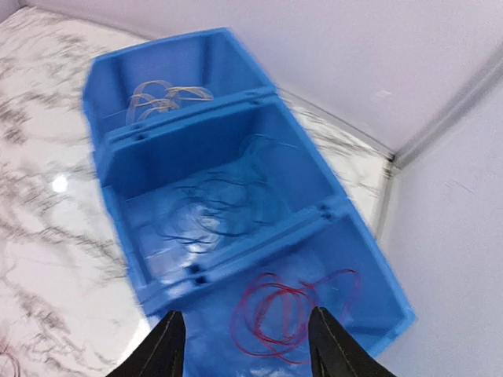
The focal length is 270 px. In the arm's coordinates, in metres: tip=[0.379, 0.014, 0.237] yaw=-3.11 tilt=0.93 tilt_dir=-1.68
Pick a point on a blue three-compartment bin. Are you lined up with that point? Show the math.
Blue three-compartment bin: pixel (222, 196)
Spot straight below the gripper: (211, 315)
Error right in the image ≈ 0.012 m
Error up in the image ≈ 0.156 m
Image right, in the arm's axes = (cos(yaw), sin(yaw)) = (cos(-3.11), sin(-3.11)) = (-1.000, -0.032)
Image up, in the arm's axes = (-sin(yaw), cos(yaw)) = (0.032, -1.000)
Move = error right × image right + error up × image up = 0.012 × (-1.000, -0.032) + 0.156 × (0.032, -1.000) = (-0.007, -0.156) m
Target = tip + move = (0.379, 0.014) + (-0.007, -0.156) = (0.372, -0.142) m
Distance to move = √((-0.007)² + (-0.156)²) = 0.156 m
Lined up (within 0.02 m)? 0.156 ≥ 0.02, so no
